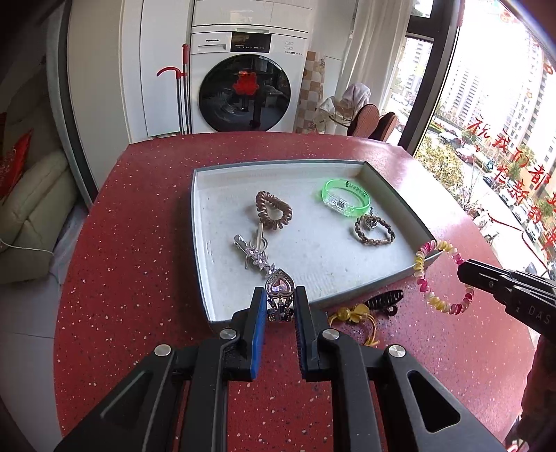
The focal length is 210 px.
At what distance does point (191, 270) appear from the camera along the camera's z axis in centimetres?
20.8

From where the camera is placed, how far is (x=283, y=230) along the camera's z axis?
253mm

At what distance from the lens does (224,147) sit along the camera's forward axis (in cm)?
38.2

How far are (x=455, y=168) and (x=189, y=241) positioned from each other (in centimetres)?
443.6

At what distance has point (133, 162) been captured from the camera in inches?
12.89

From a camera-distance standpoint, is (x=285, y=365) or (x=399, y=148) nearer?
(x=285, y=365)

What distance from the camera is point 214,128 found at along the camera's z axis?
1.049m

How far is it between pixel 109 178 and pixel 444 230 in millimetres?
626

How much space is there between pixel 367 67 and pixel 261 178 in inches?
42.64

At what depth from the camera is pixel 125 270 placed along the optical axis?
19.4cm

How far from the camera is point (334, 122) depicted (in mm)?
922

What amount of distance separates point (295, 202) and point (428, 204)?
0.292 m

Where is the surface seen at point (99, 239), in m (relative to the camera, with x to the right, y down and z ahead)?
(-0.242, 0.003, 0.212)

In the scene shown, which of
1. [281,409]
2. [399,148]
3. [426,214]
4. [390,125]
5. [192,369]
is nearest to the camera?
[192,369]

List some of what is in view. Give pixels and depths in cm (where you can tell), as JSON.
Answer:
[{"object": "pink-and-yellow bead bracelet", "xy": [438, 275]}, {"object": "green bangle", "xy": [346, 198]}, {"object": "brown spiral hair tie", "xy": [275, 210]}, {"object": "red table", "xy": [122, 261], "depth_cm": 20.0}, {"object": "braided bracelet", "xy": [375, 229]}, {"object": "rhinestone hair clip", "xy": [252, 252], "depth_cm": 21.7}]

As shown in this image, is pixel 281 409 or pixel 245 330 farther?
pixel 281 409

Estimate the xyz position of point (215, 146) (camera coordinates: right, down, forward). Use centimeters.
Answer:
(-12.9, -18.1, 38.3)

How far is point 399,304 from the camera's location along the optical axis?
8.29 inches
